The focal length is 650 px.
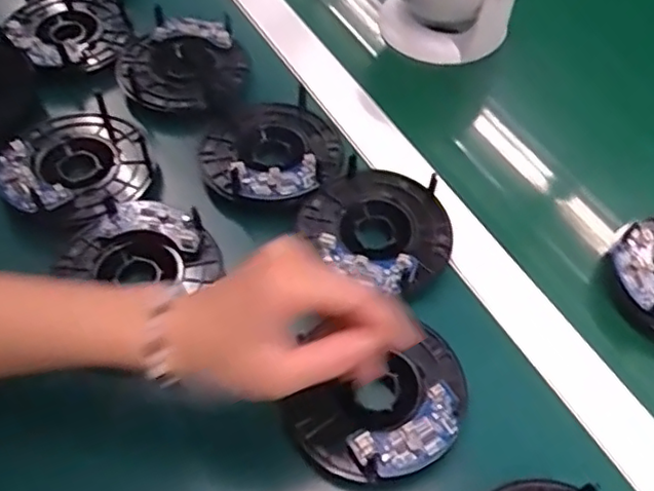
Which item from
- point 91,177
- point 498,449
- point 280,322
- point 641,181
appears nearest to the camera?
point 280,322

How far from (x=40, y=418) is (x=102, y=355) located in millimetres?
96

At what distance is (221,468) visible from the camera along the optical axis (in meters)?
0.380

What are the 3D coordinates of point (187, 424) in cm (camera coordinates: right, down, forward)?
(-8.3, 10.7, 39.5)

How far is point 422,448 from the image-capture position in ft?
1.137

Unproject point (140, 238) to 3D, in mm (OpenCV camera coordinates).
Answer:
(-120, -4, 428)

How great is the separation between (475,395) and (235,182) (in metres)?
0.214

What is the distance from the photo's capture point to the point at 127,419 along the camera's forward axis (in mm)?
389

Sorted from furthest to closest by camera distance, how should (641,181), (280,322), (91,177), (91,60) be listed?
1. (641,181)
2. (91,60)
3. (91,177)
4. (280,322)

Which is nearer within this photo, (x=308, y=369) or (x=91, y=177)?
(x=308, y=369)

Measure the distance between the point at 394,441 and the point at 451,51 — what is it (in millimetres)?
365

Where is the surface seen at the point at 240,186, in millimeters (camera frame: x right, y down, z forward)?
(-59, -40, 452)

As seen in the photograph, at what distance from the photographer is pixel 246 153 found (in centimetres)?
48.7

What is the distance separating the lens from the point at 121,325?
31.2 centimetres

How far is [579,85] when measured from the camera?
36.35 inches

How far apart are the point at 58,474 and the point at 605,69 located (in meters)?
0.849

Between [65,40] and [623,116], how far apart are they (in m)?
0.750

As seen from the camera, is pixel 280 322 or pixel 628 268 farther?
pixel 628 268

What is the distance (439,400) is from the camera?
1.185 ft

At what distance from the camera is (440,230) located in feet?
1.447

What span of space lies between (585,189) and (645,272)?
60.1 centimetres

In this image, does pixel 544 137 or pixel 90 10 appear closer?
pixel 90 10

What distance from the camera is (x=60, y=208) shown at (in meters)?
0.444
